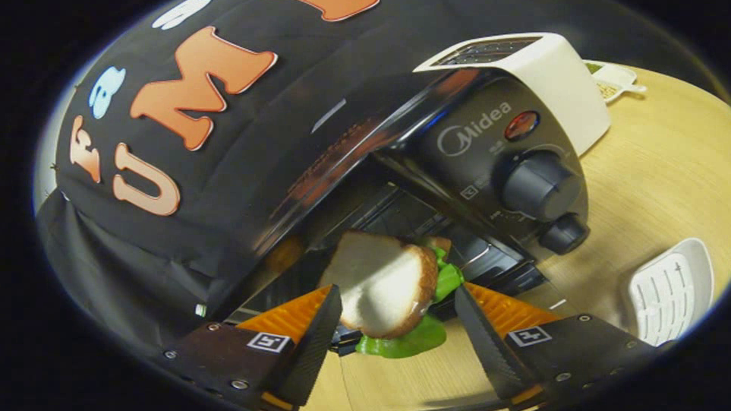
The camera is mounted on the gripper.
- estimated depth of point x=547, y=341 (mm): 59
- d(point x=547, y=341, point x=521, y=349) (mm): 12
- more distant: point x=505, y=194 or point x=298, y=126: point x=298, y=126
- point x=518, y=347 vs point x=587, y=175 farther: point x=587, y=175
